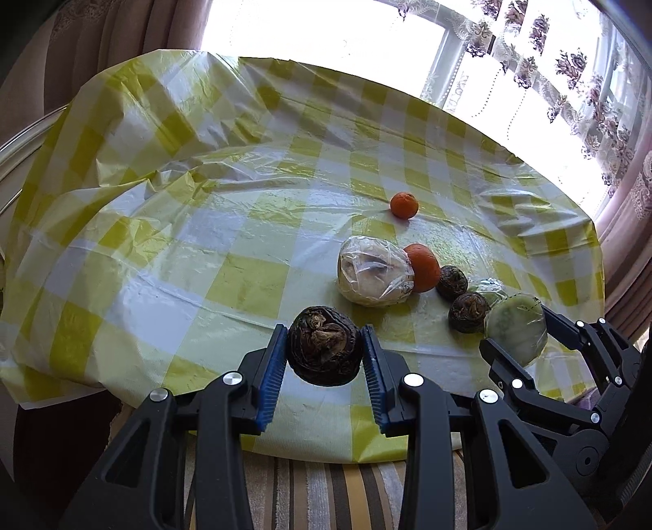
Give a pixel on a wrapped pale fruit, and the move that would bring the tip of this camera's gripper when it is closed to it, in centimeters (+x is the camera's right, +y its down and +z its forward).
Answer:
(375, 270), offset (3.8, -3.4, 6.3)

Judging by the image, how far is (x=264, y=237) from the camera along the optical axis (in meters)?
0.235

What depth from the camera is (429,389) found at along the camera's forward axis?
0.224 ft

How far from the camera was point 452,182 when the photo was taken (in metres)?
0.478

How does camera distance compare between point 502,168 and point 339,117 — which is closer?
point 339,117

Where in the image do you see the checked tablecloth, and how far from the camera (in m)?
(171, 244), 0.193 m

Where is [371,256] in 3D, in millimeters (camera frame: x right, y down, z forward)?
(35, -11, 201)

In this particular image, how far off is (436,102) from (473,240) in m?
0.476

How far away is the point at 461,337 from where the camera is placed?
0.210 m

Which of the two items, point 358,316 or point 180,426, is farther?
point 358,316

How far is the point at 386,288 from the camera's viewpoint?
188 mm

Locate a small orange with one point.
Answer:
[404,205]

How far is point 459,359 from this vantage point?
19.2 centimetres

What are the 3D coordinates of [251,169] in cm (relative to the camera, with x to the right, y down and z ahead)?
(-10.5, -13.9, 31.6)

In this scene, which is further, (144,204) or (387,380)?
(144,204)

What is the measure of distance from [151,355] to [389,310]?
185 millimetres

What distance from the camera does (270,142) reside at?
406 millimetres

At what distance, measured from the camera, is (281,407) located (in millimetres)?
129

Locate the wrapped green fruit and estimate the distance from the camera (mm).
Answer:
(516,328), 143 mm

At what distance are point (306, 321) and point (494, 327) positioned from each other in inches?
5.32

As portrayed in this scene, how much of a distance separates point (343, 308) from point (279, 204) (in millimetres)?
149

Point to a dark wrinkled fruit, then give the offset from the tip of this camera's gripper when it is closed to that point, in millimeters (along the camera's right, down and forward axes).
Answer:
(325,351), offset (-1, 0, -27)
